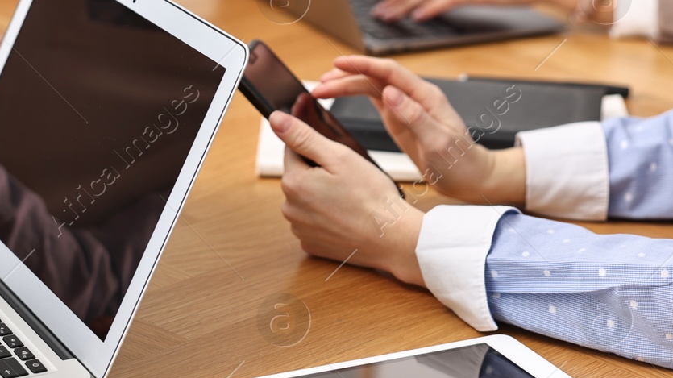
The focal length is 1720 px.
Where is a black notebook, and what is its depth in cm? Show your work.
Position in the image: (488, 110)
Endpoints: (341, 120), (627, 94)
Size in the image = sqrt((627 - 341)^2 + (120 - 94)^2) = 287 px
Real size ≈ 21.0 cm
Distance from the camera = focal length * real size / size in the image = 1720 * 21.0 / 287 = 125.9 cm
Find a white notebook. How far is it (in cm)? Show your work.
Position in the image: (384, 159)
Endpoints: (257, 159), (625, 115)
Size in the image = sqrt((625 - 257)^2 + (159 - 115)^2) = 371 px
Real size ≈ 26.4 cm
Distance from the camera = focal length * real size / size in the image = 1720 * 26.4 / 371 = 122.4 cm
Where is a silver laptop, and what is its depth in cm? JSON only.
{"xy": [12, 204], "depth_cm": 105.9}
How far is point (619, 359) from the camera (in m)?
1.009
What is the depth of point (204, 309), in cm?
104.7
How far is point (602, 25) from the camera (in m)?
1.508
